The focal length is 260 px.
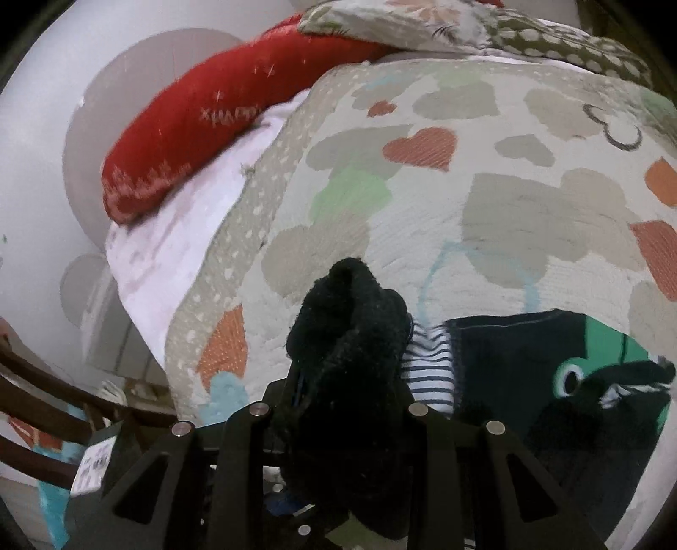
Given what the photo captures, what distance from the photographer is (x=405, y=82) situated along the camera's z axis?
328 millimetres

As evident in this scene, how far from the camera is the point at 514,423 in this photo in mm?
117

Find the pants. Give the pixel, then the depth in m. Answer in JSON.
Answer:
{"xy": [520, 360], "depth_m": 0.129}

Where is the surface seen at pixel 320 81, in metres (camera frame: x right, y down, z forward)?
(-0.031, -0.463, 0.434)

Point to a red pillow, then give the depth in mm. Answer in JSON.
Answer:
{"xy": [203, 123], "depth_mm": 467}

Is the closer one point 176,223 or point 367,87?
point 367,87

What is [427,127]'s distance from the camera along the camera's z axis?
269 millimetres

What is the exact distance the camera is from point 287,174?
34.7 centimetres

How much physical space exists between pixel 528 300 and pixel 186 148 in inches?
28.52

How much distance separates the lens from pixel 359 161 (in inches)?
11.56

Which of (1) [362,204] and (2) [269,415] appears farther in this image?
(1) [362,204]

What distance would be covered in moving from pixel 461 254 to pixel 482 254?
0.059ft

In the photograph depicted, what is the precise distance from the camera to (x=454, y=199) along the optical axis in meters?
0.21

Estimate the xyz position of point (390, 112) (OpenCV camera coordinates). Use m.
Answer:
(0.083, -0.265, 0.312)

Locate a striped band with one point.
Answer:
[427,368]

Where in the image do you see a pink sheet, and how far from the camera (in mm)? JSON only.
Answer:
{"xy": [177, 228], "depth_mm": 480}

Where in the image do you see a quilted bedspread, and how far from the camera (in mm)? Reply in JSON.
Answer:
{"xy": [528, 211], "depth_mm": 174}

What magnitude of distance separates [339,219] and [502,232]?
0.531 feet

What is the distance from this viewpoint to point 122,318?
2.552 ft

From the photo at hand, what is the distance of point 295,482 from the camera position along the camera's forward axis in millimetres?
73

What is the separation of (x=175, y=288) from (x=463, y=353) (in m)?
0.40

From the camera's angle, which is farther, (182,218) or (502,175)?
(182,218)
